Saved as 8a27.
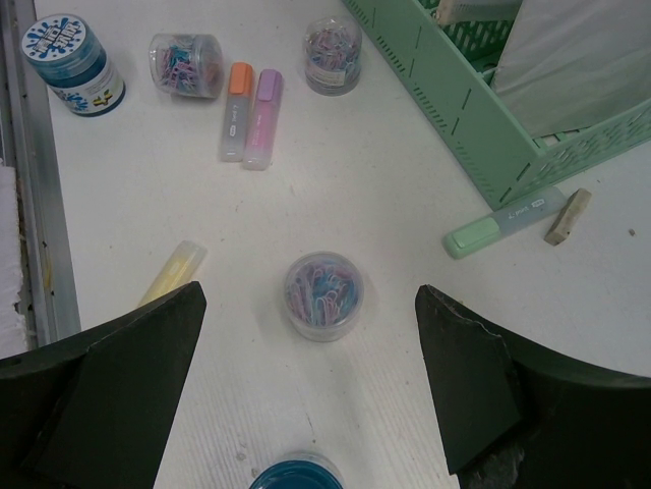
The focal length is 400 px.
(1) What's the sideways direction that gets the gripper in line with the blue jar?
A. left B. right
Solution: A
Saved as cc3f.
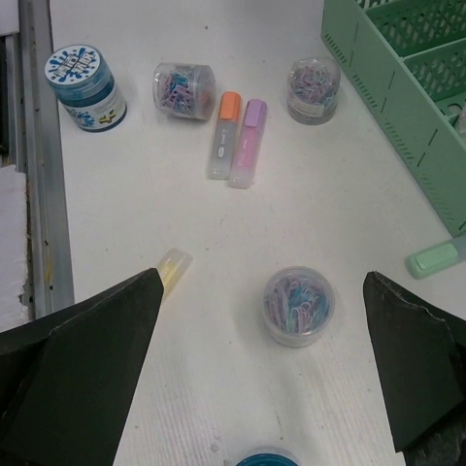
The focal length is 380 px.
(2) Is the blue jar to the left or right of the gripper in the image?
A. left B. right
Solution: A
